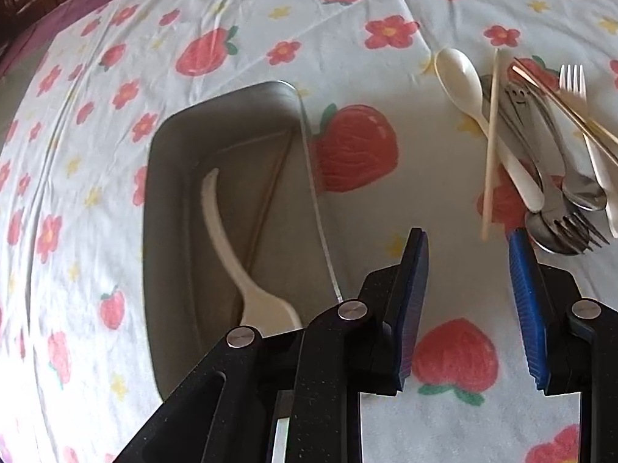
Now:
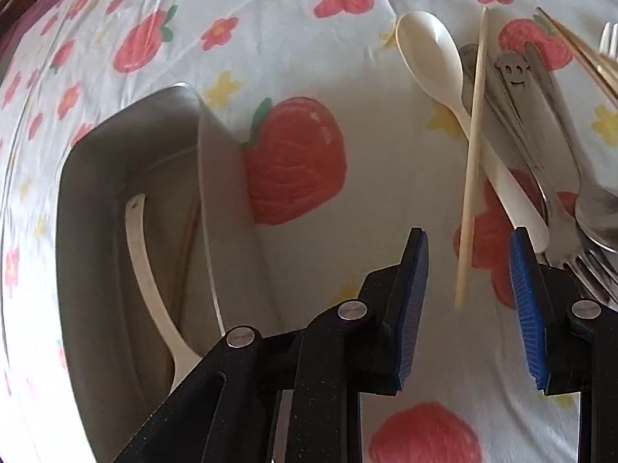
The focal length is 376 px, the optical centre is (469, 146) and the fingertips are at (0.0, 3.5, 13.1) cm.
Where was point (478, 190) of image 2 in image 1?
[495, 172]
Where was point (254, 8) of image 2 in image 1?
[313, 36]
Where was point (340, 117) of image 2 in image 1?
[392, 120]
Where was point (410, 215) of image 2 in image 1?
[445, 189]
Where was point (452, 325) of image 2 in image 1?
[476, 256]
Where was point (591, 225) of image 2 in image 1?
[573, 192]
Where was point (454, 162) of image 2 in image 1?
[478, 153]
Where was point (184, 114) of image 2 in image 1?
[279, 104]
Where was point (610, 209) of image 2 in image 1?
[585, 183]
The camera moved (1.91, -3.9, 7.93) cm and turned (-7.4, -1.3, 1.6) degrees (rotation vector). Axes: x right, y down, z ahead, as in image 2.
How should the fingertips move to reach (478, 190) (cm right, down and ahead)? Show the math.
Match in image 1: (495, 172)
Lens distortion: small
Corrected for the turn = (495, 172) rotated by (7.4, 1.3, -1.6) degrees = (504, 123)
Shift in y = 123 - 190 = -67 px
Pixels from centre = 123 - 146 = -23 px
Depth = (focal length · move down - pixels from centre · move ahead) / shift = (376 · (-3.9) - (-23) · 7.93) / (-67) = (-1466.4 - (-182.39)) / (-67) = -1284.01 / (-67) = 19.2 cm
Right of the camera = (x - centre x) · depth / focal length = (478 - 469) · 19.2 / 376 = 0.5 cm
Down from the camera = (y - centre y) · depth / focal length = (190 - 146) · 19.2 / 376 = 2.2 cm
From the fingertips = (right, down, depth) - fingertips = (0.5, 2.2, 19.2) - (0.0, 3.5, 13.1) = (0.5, -1.3, 6.1) cm
Between the fingers? no
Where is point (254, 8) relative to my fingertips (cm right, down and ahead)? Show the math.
Match in image 1: (313, 36)
Lens distortion: too large to triangulate
Depth by eye ≈ 25.0 cm
Right of the camera ≈ -17.2 cm
Down from the camera ≈ -11.0 cm
From the fingertips = (right, down, depth) - fingertips = (-17.2, -11.0, 25.0) - (0.0, 3.5, 13.1) = (-17.2, -14.5, 11.9) cm
Between the fingers? no
